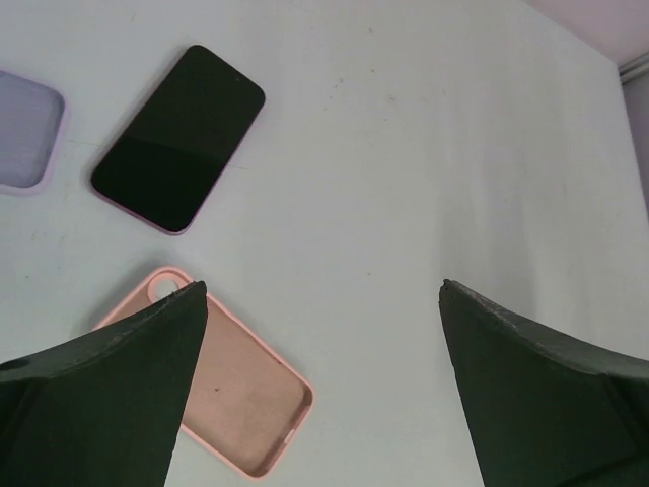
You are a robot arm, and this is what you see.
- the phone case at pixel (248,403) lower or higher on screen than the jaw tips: lower
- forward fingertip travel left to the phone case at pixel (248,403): 0.9 centimetres
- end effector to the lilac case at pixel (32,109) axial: 14.4 centimetres
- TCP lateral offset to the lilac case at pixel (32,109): 18.5 centimetres to the left
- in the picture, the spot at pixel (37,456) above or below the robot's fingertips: below
